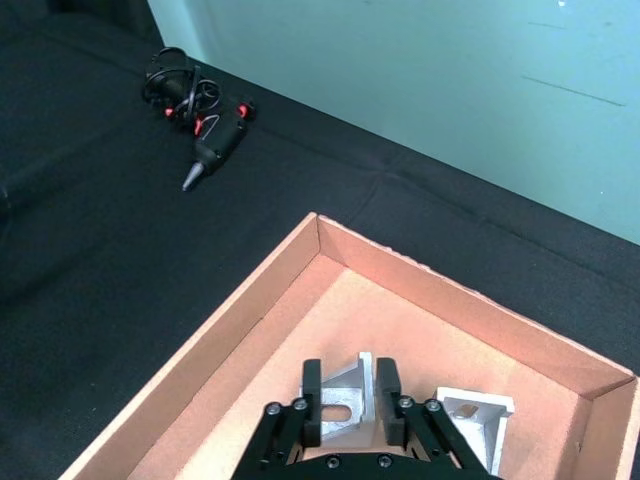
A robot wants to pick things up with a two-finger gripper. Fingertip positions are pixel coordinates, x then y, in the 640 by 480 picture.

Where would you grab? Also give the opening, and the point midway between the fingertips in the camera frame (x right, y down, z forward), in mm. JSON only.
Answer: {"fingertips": [[157, 117], [205, 70]], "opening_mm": 87, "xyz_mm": [-138, -149, 395]}

